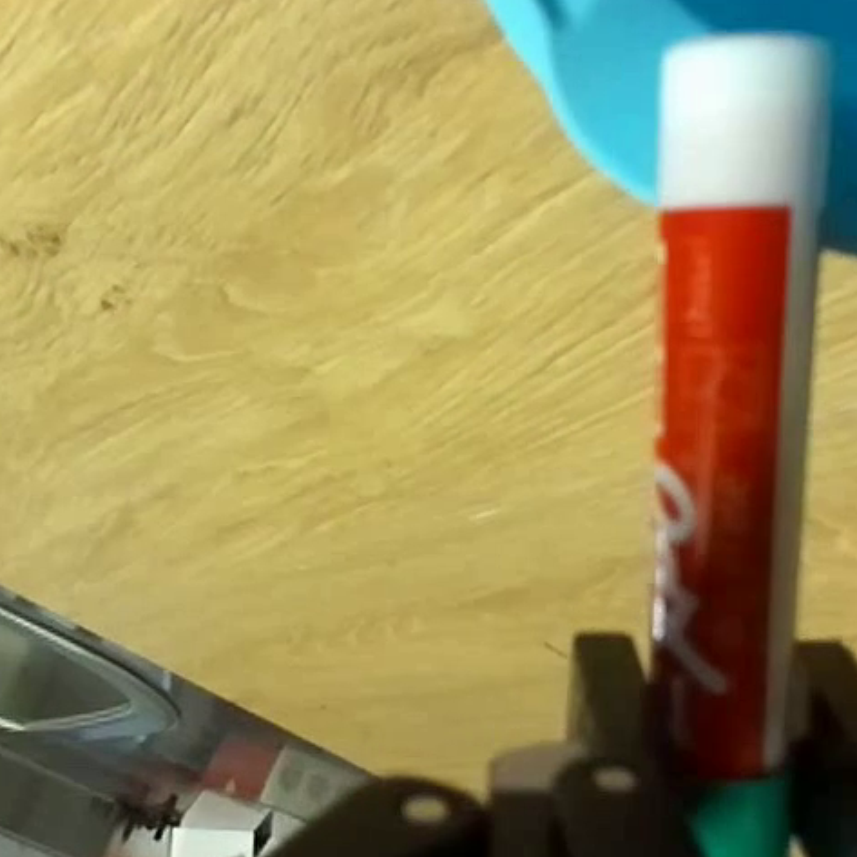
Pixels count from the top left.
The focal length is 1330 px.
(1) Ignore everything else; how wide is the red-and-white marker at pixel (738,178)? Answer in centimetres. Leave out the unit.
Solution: 1.5
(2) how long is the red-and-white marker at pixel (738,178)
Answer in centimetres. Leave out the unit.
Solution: 7.8
